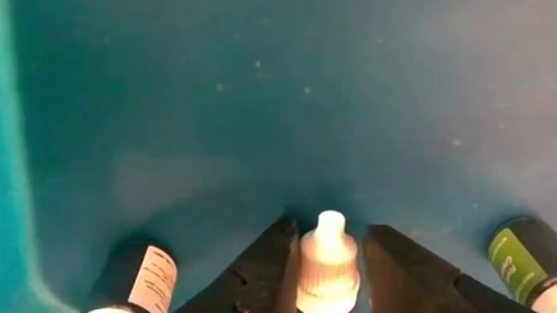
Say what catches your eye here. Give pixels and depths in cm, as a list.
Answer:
- small dark food coloring bottle (326, 303): 10.0 cm

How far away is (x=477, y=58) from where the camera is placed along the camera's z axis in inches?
3.60

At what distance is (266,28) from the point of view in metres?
0.089

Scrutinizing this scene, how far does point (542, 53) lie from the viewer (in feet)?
0.298

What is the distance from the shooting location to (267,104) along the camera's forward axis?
96 mm

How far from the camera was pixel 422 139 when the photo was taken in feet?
0.331

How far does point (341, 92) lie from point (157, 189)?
5.2cm

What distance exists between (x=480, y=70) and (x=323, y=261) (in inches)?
2.27

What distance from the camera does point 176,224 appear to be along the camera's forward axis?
0.364ft

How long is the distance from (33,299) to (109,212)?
3.7cm

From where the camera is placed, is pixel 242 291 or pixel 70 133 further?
pixel 70 133

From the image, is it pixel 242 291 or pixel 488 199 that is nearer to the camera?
pixel 242 291

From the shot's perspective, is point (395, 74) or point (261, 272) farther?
point (395, 74)

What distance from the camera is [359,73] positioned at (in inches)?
3.66

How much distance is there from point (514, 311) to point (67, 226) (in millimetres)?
104

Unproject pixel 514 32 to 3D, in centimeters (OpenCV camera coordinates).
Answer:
(5.2, -2.7, 8.9)

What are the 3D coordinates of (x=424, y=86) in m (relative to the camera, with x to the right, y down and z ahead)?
(0.034, -0.016, 0.094)

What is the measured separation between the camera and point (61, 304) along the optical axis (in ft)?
0.403
